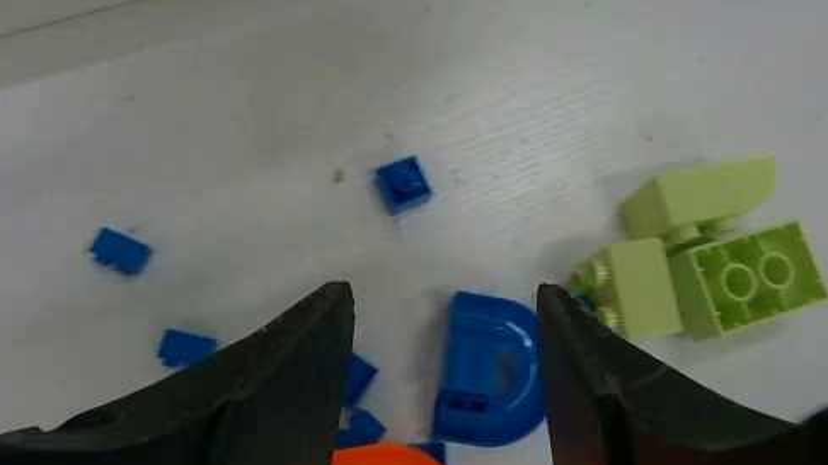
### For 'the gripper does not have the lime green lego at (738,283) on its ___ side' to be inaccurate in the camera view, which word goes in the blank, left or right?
right

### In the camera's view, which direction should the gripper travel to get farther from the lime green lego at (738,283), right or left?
left

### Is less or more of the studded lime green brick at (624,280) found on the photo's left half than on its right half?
less

